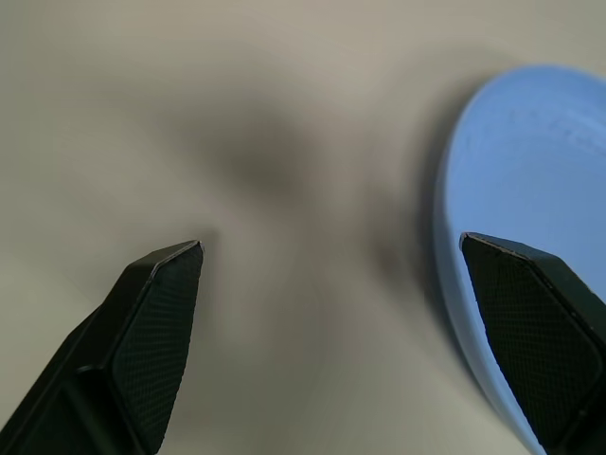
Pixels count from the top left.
Q: What's the 3D distance point (315,363) to point (552,324)? I need it in centimetres.
A: 6.8 cm
Q: What's the 3D distance point (236,156) to point (581,108)? I need it in centimetres.
A: 18.1 cm
Q: What's the 3D distance point (172,254) to point (450,149)? I need it in centimetres.
A: 11.1 cm
Q: Is point (400,280) located more distant from the camera compared to point (172,254)?
A: yes
Q: I want the depth gap: how far behind point (552,324) is point (581,108)? I need it in centimetres.
A: 12.5 cm
Q: Could you estimate how far point (450,149) is from the camera? I need it in centimetres.
A: 14.3 cm
Q: Checking: how far is point (315,363) from my camera right now? I need it in centimetres.
A: 11.5 cm
Q: How far does point (236,156) lie from the point of view of this shot? I need it in centimetres.
A: 13.2 cm
